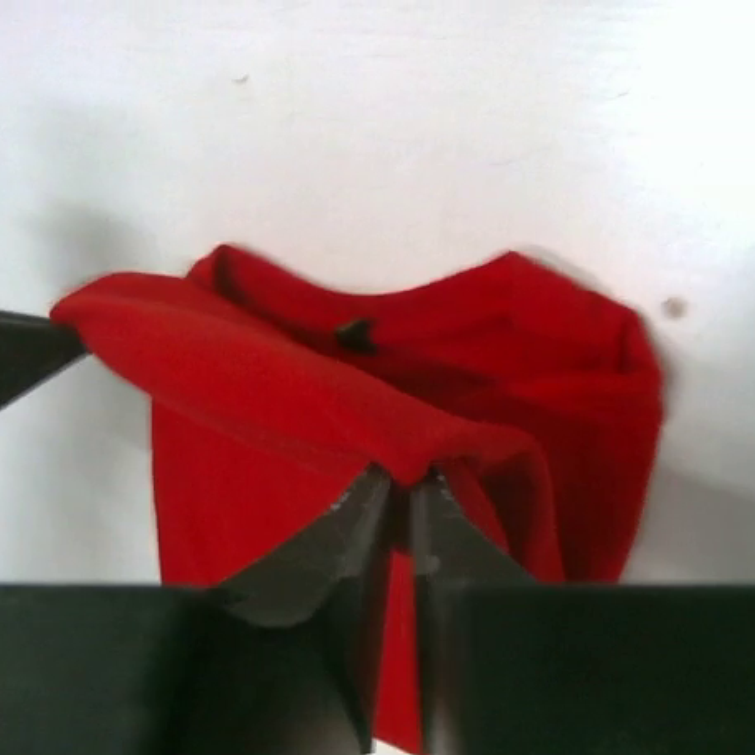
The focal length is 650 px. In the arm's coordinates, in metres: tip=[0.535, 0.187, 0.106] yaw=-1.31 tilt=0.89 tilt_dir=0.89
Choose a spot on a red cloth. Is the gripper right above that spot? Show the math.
Red cloth: pixel (508, 379)
Going straight down, the gripper lands at: (546, 420)
Error right in the image: about -0.016 m
Error up in the image: about 0.011 m
Image right, in the arm's axes = (cos(yaw), sin(yaw)) = (cos(-1.31), sin(-1.31)) = (0.258, -0.966)
Image up, in the arm's axes = (-sin(yaw), cos(yaw)) = (0.966, 0.258)
Move = error right * image right + error up * image up = -0.016 * (0.258, -0.966) + 0.011 * (0.966, 0.258) = (0.006, 0.018) m
New position = tip + move = (0.535, 0.187) + (0.006, 0.018) = (0.541, 0.205) m
Length of the move = sqrt(0.006^2 + 0.018^2) = 0.019 m
Lined up (within 0.02 m)? 0.019 < 0.02, so yes
